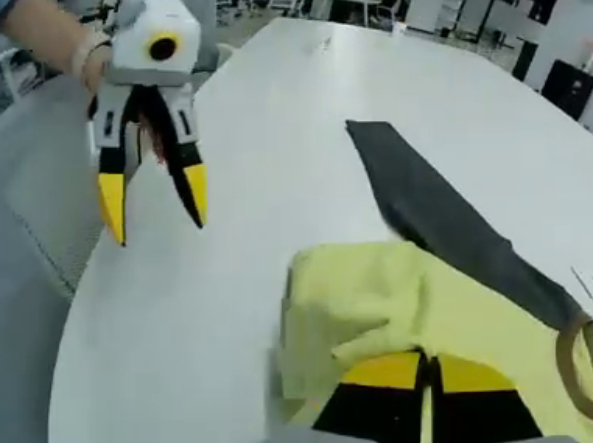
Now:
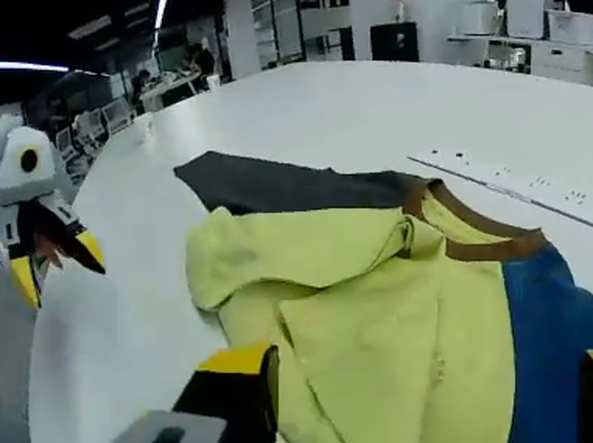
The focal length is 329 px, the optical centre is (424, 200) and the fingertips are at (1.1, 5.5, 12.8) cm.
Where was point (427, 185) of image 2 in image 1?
[585, 323]
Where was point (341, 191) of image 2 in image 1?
[514, 280]
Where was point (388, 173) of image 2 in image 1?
[558, 287]
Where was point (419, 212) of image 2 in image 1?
[570, 346]
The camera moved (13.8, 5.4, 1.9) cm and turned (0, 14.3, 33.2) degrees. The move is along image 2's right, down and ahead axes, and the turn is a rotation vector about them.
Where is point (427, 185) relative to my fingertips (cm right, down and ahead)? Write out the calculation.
Same point in image 1: (585, 323)
Lens distortion: too large to triangulate
Estimated depth ≈ 33.2 cm
Right of the camera = (x - centre x) * depth / focal length = (427 - 424) * 33.2 / 329 = 0.3 cm
Down from the camera = (y - centre y) * depth / focal length = (185 - 200) * 33.2 / 329 = -1.5 cm
From the fingertips = (right, down, depth) - fingertips = (0.3, -1.5, 33.2) - (1.1, 5.5, 12.8) = (-0.8, -7.0, 20.4) cm
Is that point where the fingertips would close? no
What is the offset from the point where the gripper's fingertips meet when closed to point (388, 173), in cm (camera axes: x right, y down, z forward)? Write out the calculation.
Same point in image 1: (558, 287)
Lens distortion: too large to triangulate
Estimated depth ≈ 35.7 cm
Right of the camera = (x - centre x) * depth / focal length = (388 - 424) * 35.7 / 329 = -3.9 cm
Down from the camera = (y - centre y) * depth / focal length = (173 - 200) * 35.7 / 329 = -2.9 cm
From the fingertips = (right, down, depth) - fingertips = (-3.9, -2.9, 35.7) - (1.1, 5.5, 12.8) = (-5.0, -8.4, 22.9) cm
Is that point where the fingertips would close? no
